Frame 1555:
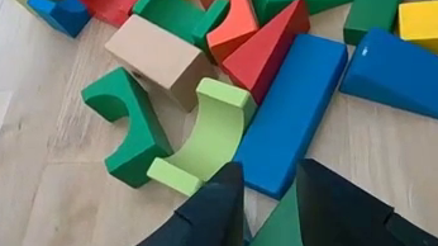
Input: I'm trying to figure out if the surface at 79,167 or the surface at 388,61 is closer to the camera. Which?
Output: The surface at 388,61
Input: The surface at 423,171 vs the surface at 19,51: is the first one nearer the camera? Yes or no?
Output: Yes
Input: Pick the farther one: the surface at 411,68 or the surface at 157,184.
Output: The surface at 157,184
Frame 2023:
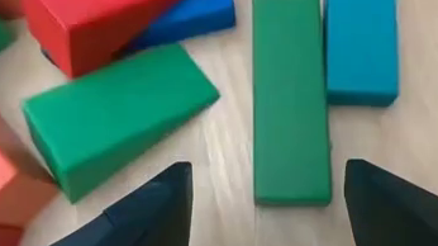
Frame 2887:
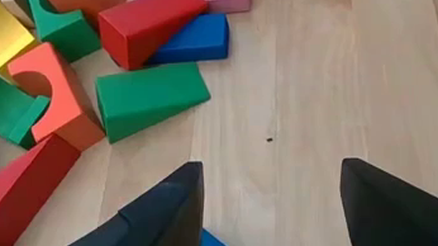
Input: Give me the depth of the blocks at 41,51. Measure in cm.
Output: 24.1 centimetres
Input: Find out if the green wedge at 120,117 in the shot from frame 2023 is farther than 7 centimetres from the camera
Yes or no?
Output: Yes
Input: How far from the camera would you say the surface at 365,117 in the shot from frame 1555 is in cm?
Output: 21.2 centimetres
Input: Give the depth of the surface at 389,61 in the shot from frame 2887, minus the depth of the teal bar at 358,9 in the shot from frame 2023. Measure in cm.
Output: 8.2 centimetres
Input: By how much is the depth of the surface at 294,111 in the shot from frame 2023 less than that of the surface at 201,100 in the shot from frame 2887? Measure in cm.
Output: 10.5 centimetres
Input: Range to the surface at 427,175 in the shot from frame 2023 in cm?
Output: 13.6 centimetres
